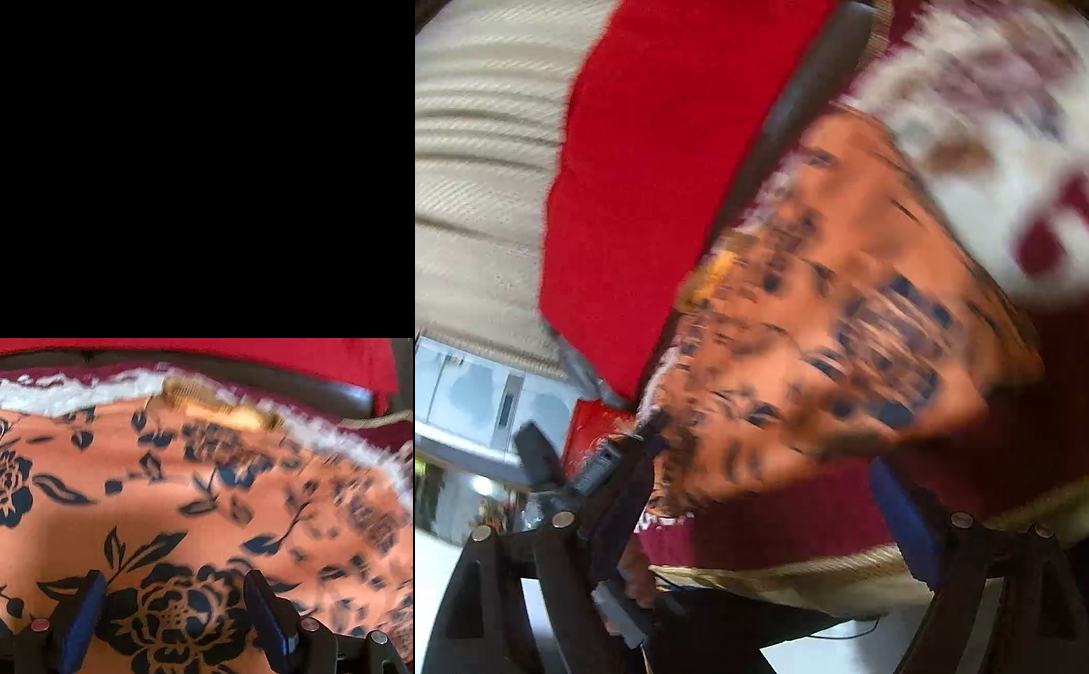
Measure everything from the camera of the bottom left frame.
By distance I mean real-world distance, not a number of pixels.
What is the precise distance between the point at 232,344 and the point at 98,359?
23.3cm

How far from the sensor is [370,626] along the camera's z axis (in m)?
0.16

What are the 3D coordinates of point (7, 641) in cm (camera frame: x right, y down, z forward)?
(-6.7, 4.8, 5.9)

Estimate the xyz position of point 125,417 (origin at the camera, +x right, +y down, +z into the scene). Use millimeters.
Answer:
(-65, -73, 194)

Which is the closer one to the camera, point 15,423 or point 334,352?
point 15,423

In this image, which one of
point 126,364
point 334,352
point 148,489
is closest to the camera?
point 148,489

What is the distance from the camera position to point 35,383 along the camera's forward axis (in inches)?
10.15

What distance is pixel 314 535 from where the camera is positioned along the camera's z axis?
0.605ft

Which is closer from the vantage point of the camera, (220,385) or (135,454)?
(135,454)

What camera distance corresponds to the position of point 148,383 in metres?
0.28

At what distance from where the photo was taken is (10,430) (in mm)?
165

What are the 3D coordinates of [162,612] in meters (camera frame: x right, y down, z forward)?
(-0.021, 0.055, 0.122)

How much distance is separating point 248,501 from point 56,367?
1.202 ft

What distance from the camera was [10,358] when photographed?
0.28 meters

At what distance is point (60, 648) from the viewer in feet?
0.20

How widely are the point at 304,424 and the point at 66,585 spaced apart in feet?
1.29

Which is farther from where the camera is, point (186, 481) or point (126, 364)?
point (126, 364)

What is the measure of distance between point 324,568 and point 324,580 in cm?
1.1

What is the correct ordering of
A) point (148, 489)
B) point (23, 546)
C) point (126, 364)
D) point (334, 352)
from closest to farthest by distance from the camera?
1. point (23, 546)
2. point (148, 489)
3. point (126, 364)
4. point (334, 352)

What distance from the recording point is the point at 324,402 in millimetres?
477

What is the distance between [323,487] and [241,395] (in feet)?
0.72

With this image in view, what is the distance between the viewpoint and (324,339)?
0.42m
